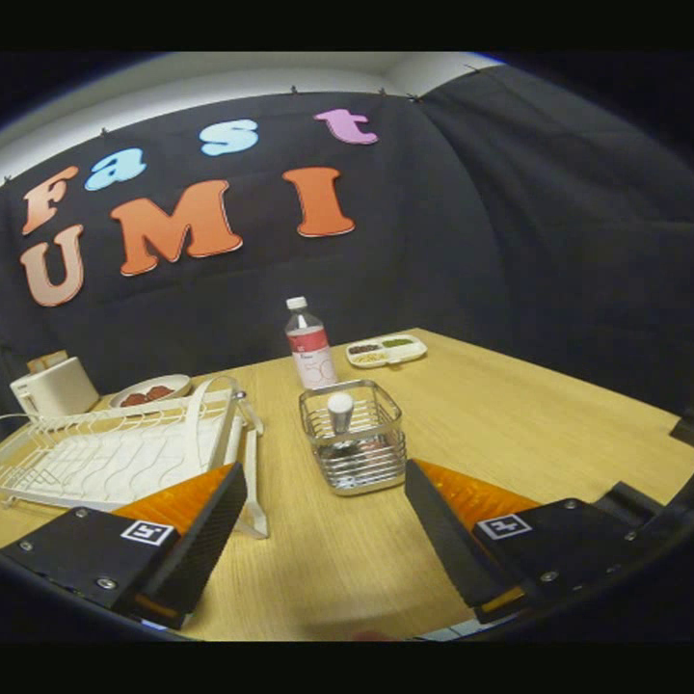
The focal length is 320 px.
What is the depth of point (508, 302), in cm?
82.8
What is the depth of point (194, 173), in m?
0.660
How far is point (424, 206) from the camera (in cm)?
74.0
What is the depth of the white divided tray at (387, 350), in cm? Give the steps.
Actual size ≈ 15.6 cm
Edges: (346, 356), (425, 345)
Size in pixels = √((425 − 346)² + (356 − 345)²) = 80 px
Depth = focal length × actual size / size in pixels = 320 × 15.6 / 80 = 62.4 cm
